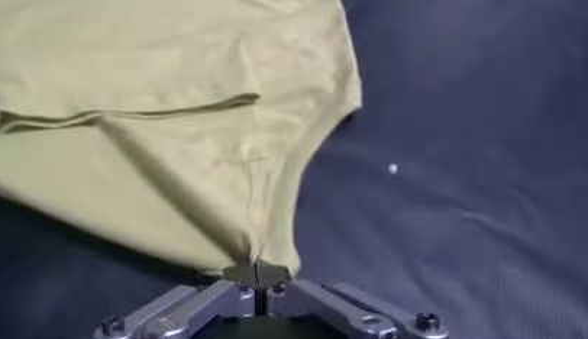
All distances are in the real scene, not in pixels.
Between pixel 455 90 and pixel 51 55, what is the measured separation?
0.930 feet

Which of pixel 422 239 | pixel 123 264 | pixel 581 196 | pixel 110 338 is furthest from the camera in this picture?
pixel 581 196

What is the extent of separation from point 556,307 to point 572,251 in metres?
0.039

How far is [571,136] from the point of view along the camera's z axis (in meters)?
0.342

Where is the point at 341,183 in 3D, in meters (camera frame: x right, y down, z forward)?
(0.027, 0.008, 0.294)

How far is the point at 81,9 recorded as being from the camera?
35.1cm

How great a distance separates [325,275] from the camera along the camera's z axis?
25.7 cm

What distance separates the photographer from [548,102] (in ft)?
1.182

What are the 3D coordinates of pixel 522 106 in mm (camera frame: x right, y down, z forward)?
(157, -44, 354)

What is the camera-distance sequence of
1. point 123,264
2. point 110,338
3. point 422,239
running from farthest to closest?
point 422,239, point 123,264, point 110,338

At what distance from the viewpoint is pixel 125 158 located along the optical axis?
0.270 metres

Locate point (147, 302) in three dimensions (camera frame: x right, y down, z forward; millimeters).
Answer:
(-79, 71, 248)

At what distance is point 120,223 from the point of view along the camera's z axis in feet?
0.838

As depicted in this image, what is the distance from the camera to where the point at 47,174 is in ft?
0.861

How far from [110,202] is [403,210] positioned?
6.63 inches

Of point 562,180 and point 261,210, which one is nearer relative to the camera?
point 261,210

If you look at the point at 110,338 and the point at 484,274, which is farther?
the point at 484,274

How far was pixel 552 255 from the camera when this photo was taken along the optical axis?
28.4cm

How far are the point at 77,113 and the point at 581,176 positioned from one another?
0.315 m

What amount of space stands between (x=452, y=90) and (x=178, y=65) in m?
0.194

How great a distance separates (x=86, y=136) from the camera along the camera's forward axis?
27.3 centimetres

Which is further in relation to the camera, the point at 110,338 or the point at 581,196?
the point at 581,196

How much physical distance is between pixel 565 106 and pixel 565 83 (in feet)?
0.084
